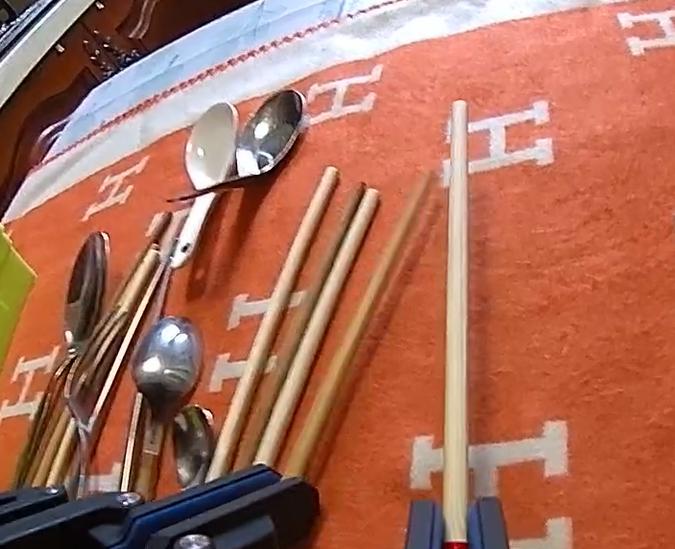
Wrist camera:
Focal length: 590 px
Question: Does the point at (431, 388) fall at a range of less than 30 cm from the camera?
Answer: Yep

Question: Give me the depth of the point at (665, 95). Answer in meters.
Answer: Around 0.209 m.

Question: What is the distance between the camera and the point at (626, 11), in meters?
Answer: Close to 0.260 m.

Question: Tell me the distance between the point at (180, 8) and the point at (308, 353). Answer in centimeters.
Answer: Roughly 100.2 cm in a straight line.

